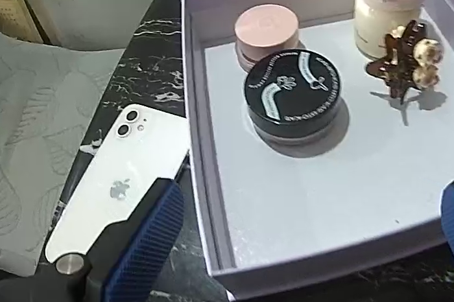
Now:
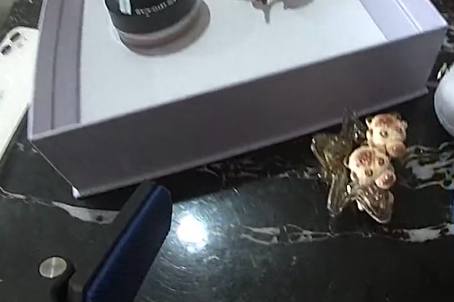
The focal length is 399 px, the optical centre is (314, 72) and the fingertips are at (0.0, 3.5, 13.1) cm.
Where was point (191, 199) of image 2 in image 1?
out of view
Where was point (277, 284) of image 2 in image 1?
out of view
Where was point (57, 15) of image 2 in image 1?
[194, 112]
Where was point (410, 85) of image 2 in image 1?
out of view
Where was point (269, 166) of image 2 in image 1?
[416, 272]
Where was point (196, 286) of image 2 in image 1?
out of view
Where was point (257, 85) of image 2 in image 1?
[420, 227]
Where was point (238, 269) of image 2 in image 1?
out of view
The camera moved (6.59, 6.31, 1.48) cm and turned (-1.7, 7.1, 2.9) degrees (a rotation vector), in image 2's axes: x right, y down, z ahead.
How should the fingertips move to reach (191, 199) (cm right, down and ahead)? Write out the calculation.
Same point in image 1: out of view, so can't triangulate
Depth by eye: about 19.9 cm
Right of the camera: about -6.6 cm
Down from the camera: about 6.8 cm
From the fingertips = (right, down, depth) - fingertips = (-6.6, 6.8, 19.9) - (0.0, 3.5, 13.1) = (-6.6, 3.3, 6.8) cm
Between the fingers? no
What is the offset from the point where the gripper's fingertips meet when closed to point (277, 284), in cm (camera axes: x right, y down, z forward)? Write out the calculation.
Same point in image 1: out of view, so can't triangulate
Depth by eye: about 17.3 cm
Right of the camera: about -1.8 cm
Down from the camera: about 10.3 cm
From the fingertips = (right, down, depth) - fingertips = (-1.8, 10.3, 17.3) - (0.0, 3.5, 13.1) = (-1.8, 6.8, 4.2) cm
Between the fingers? no
